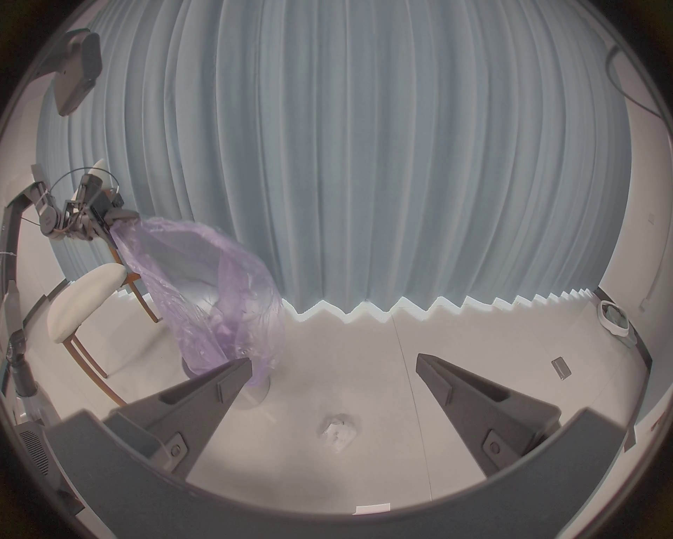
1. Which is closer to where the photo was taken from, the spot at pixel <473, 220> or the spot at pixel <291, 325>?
The spot at pixel <473, 220>.
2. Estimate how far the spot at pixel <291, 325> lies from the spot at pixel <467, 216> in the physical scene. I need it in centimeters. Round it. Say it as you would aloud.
Eighty-two centimetres.
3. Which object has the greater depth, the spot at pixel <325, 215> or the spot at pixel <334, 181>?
The spot at pixel <325, 215>.
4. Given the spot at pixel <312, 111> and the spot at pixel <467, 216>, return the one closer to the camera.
The spot at pixel <312, 111>.
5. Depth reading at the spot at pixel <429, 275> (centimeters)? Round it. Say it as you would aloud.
Sixty-nine centimetres.
